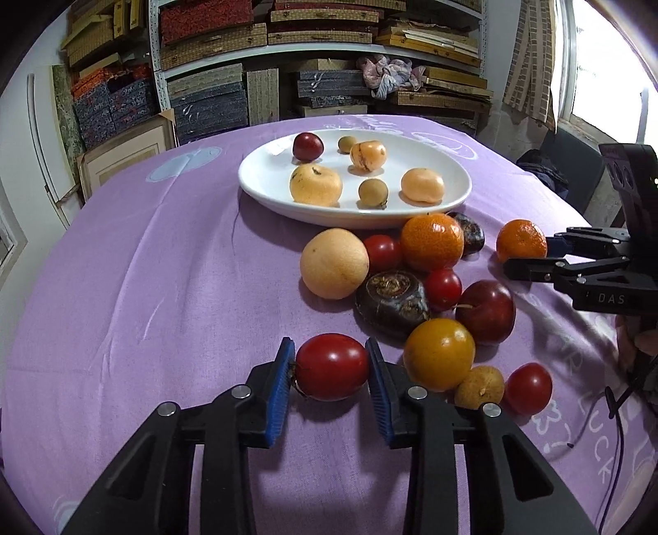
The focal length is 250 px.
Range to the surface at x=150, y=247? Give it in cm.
That's 21.7 centimetres.
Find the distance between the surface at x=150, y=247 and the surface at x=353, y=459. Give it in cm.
Somewhere around 26.3 centimetres.
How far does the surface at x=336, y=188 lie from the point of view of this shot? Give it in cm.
Around 20.9 centimetres.
